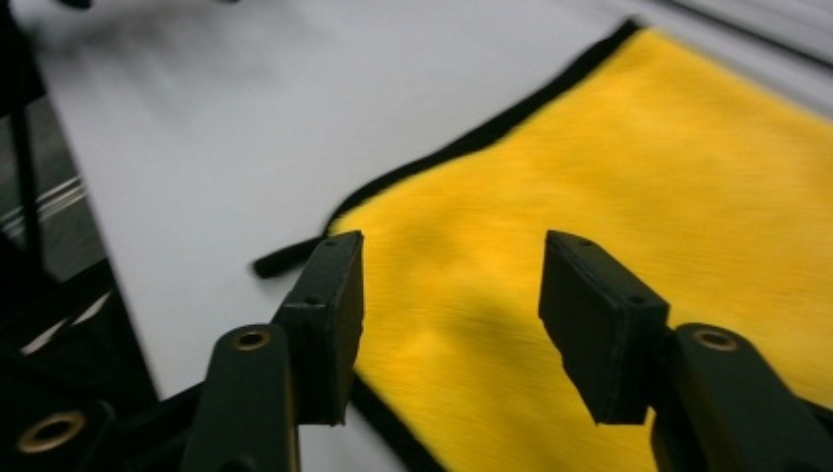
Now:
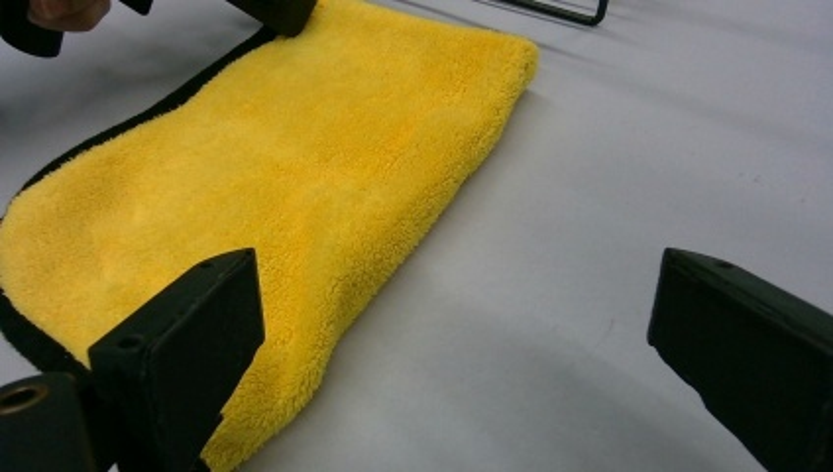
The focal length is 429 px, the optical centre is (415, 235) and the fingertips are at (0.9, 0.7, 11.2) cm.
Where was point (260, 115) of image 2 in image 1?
[597, 187]
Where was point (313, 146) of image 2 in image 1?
[674, 253]
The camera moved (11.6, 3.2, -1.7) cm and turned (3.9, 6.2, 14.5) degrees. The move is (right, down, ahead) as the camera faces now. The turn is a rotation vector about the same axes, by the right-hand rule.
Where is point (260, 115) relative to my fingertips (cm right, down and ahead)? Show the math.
In image 1: (597, 187)
Lens distortion: small
Corrected for the turn = (597, 187) rotated by (-3.9, -6.2, -14.5) degrees = (530, 181)
Parallax in x = 530 - 260 = 270 px
Pixels from centre = 530 - 415 = 115 px
Depth = (focal length × move right - pixels from centre × move ahead) / parallax = (429 × 11.6 - 115 × (-1.7)) / 270 = (4976.4 - (-195.5)) / 270 = 5171.9 / 270 = 19.2 cm
Right of the camera = (x - centre x) × depth / focal length = (260 - 415) × 19.2 / 429 = -6.9 cm
Down from the camera = (y - centre y) × depth / focal length = (115 - 235) × 19.2 / 429 = -5.4 cm
Offset = (right, down, depth) - fingertips = (-6.9, -5.4, 19.2) - (0.9, 0.7, 11.2) = (-7.8, -6.1, 8.0) cm
Between the fingers? no
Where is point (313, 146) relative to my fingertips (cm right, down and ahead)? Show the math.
In image 1: (674, 253)
Lens distortion: small
Corrected for the turn = (674, 253) rotated by (-3.9, -6.2, -14.5) degrees = (615, 224)
Parallax in x = 615 - 313 = 302 px
Pixels from centre = 615 - 415 = 200 px
Depth = (focal length × move right - pixels from centre × move ahead) / parallax = (429 × 11.6 - 200 × (-1.7)) / 302 = (4976.4 - (-340)) / 302 = 5316.4 / 302 = 17.6 cm
Right of the camera = (x - centre x) × depth / focal length = (313 - 415) × 17.6 / 429 = -4.2 cm
Down from the camera = (y - centre y) × depth / focal length = (146 - 235) × 17.6 / 429 = -3.7 cm
Offset = (right, down, depth) - fingertips = (-4.2, -3.7, 17.6) - (0.9, 0.7, 11.2) = (-5.1, -4.4, 6.4) cm
Between the fingers? no
